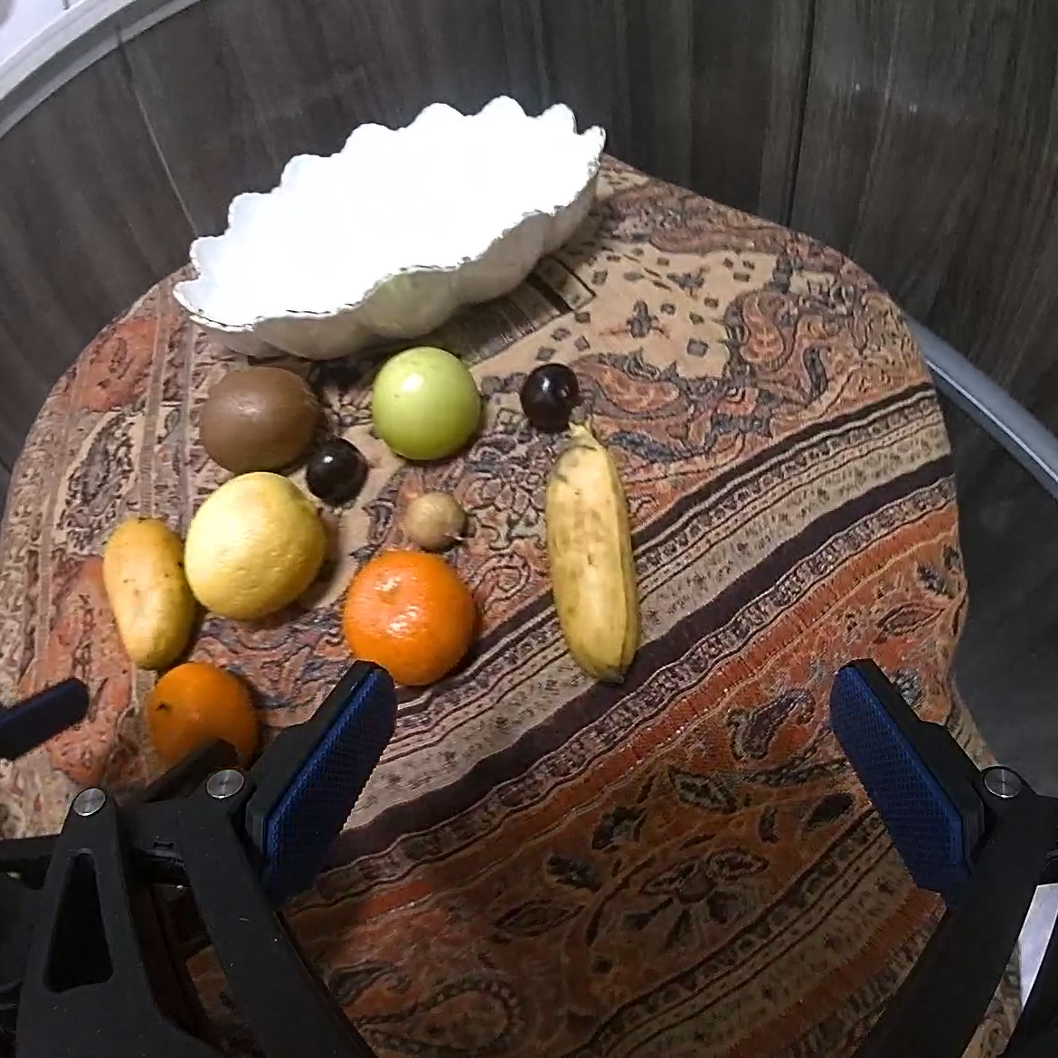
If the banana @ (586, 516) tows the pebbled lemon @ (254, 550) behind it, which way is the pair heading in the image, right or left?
Right

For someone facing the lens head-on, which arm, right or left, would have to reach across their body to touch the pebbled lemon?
Left

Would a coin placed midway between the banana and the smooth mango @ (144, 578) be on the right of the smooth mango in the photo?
Yes

